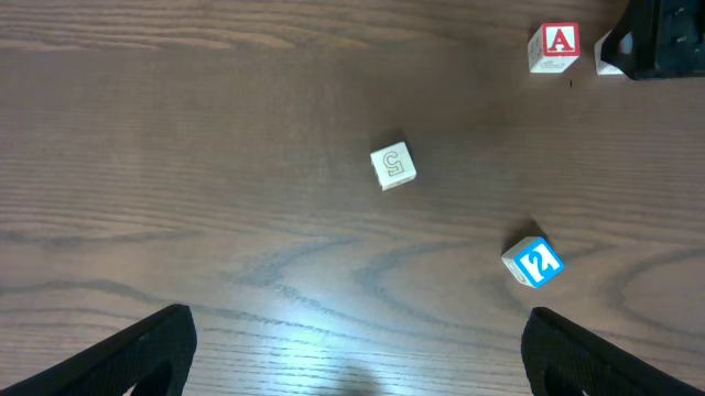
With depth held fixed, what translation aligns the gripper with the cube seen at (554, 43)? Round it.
Right: 7 in, then up: 2 in.
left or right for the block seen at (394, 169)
Right.
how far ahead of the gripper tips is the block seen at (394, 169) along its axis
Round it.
Roughly 8 in.
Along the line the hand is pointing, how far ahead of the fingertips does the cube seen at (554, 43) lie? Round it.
Roughly 10 in.
